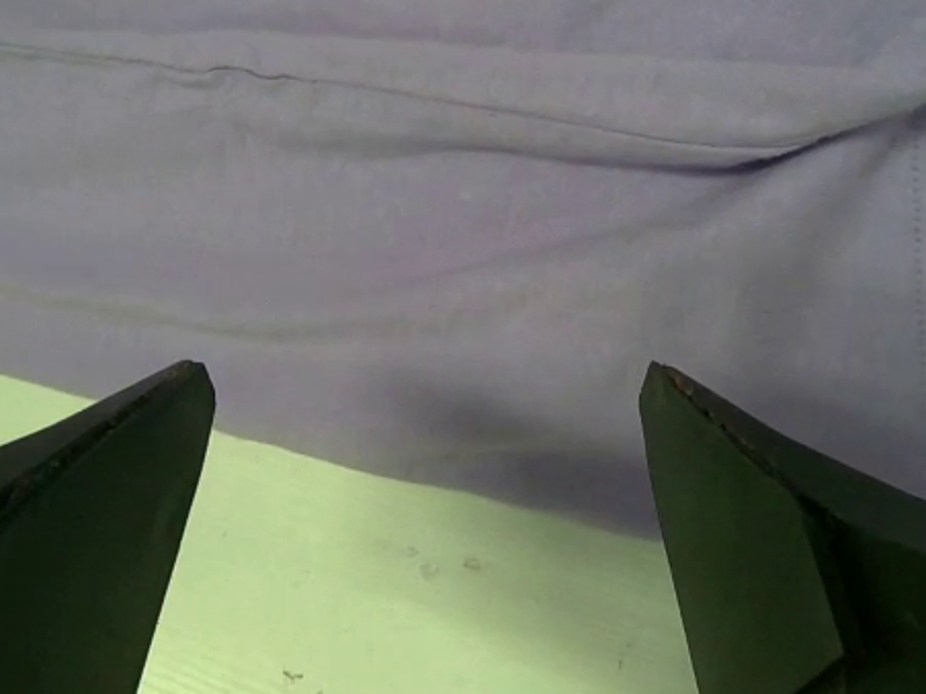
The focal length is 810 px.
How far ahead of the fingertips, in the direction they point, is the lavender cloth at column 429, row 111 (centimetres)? 9.9
